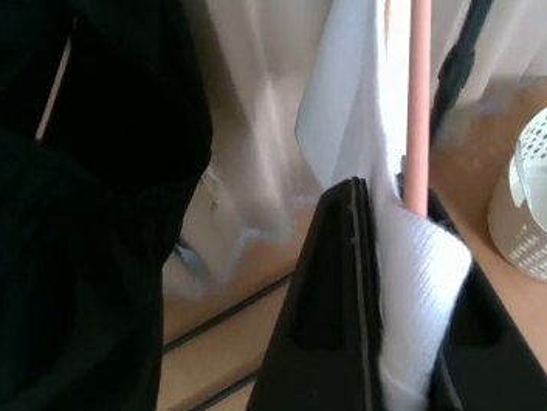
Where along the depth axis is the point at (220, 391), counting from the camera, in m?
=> Roughly 1.202 m
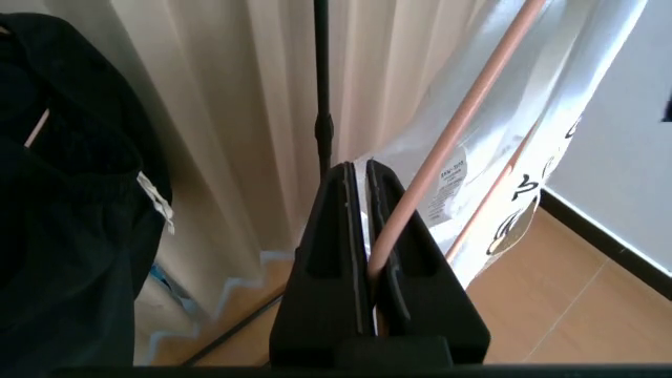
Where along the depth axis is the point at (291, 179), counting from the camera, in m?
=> Roughly 1.003 m
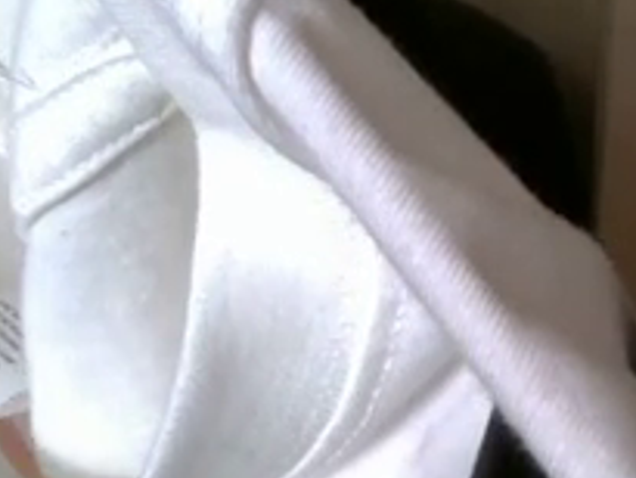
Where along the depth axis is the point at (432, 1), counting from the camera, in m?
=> Roughly 0.652 m
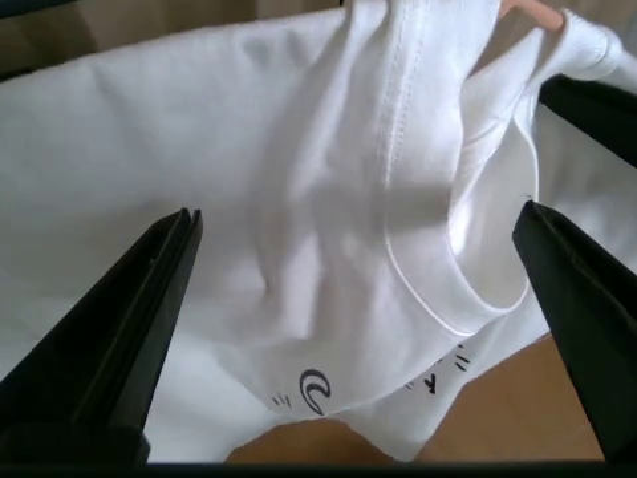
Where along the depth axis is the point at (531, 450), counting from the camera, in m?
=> Roughly 1.208 m
